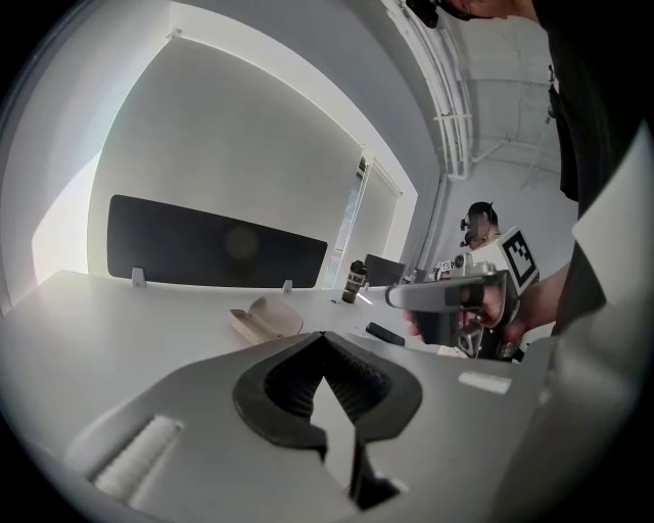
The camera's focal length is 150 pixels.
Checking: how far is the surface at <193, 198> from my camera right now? It's roughly 44.8 cm from the lens.
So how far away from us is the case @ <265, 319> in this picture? Estimated at 39.7 cm.
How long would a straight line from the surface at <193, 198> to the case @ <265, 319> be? Straight line: 51.7 cm.
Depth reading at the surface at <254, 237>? Its depth is about 49.1 cm.
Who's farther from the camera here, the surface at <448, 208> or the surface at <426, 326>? Farther: the surface at <448, 208>
